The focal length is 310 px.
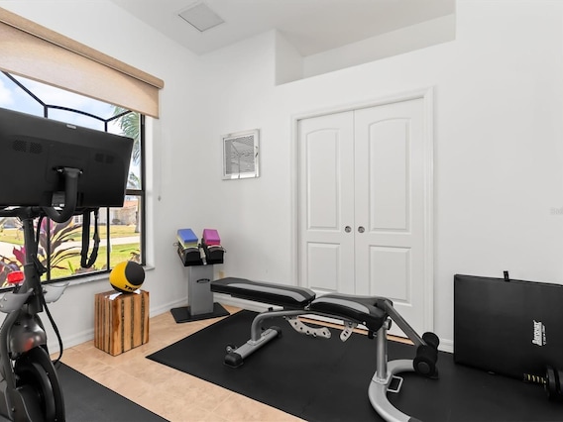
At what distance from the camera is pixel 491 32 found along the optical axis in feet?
8.41

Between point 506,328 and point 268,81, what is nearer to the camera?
point 506,328

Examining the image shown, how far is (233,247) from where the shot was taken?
3921 mm

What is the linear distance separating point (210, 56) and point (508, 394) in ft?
14.7

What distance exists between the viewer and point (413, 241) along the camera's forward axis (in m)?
2.93

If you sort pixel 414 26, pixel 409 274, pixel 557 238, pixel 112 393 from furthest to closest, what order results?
1. pixel 414 26
2. pixel 409 274
3. pixel 557 238
4. pixel 112 393

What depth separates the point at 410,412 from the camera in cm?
184

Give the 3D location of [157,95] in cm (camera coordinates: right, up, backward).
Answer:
(-142, 131, -347)

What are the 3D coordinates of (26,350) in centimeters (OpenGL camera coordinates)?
(-109, -60, -128)

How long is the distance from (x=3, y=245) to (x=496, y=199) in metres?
3.96

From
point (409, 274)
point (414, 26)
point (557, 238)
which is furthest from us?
point (414, 26)

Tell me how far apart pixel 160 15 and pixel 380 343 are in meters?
3.70

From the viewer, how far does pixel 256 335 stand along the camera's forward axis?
8.83ft

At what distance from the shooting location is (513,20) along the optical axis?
2484 millimetres

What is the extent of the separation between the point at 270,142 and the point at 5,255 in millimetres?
2697

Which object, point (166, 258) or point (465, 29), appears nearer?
point (465, 29)

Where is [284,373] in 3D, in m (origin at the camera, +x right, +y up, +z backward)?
(0.02, -1.19, -2.27)

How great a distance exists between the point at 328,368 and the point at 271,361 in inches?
17.7

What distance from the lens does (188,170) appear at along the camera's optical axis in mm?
3913

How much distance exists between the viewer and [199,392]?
2035 mm

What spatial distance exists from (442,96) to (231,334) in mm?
2886

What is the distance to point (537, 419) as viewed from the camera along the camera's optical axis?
1.83 meters

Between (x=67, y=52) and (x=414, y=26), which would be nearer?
(x=67, y=52)
